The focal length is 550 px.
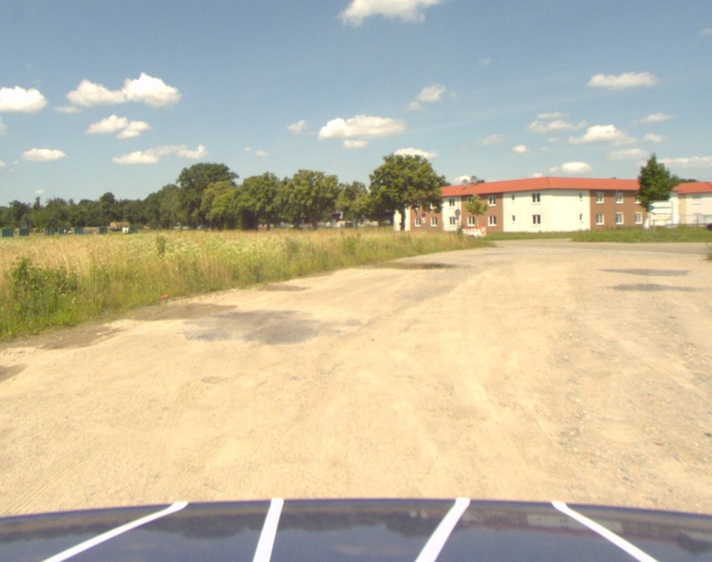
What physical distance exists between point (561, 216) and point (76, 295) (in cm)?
6989

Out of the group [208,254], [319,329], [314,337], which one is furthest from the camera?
[208,254]

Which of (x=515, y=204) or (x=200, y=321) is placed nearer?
(x=200, y=321)

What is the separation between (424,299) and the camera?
40.6 feet

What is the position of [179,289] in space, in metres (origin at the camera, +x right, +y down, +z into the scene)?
(-4.08, 0.20, 12.17)

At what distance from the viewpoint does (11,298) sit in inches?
324

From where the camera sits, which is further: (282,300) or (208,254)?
(208,254)

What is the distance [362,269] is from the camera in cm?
2076

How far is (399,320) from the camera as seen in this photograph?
9.91 metres

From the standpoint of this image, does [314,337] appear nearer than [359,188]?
Yes

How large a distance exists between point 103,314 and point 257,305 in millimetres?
3146

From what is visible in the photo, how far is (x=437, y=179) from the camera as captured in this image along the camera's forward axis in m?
64.6

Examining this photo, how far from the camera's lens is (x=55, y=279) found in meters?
9.66

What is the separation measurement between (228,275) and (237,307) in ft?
10.5

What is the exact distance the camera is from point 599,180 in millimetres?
79136

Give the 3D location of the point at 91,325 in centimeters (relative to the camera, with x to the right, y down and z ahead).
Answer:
(-462, 79, 911)

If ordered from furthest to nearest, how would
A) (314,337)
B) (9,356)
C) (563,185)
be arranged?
(563,185) > (314,337) > (9,356)

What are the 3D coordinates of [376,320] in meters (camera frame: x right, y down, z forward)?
(0.29, 0.67, 9.98)

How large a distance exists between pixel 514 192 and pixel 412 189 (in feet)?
69.8

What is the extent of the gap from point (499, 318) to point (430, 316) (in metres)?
1.16

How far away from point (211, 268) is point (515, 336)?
7.90 meters

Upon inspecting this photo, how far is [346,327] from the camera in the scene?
950 cm

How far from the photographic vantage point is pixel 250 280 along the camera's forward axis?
1478cm
